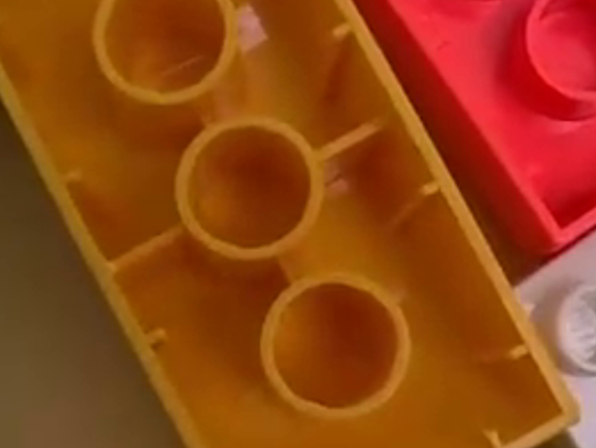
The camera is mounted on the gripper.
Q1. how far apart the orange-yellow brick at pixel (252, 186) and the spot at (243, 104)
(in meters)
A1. 0.008 m

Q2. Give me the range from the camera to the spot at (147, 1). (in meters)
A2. 0.088 m

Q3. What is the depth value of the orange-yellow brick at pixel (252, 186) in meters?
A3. 0.088 m

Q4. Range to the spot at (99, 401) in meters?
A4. 0.100 m

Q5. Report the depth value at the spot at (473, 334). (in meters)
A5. 0.084 m

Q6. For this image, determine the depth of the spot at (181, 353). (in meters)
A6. 0.082 m

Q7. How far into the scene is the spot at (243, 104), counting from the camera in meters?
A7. 0.090 m

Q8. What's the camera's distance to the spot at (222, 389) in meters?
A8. 0.081 m

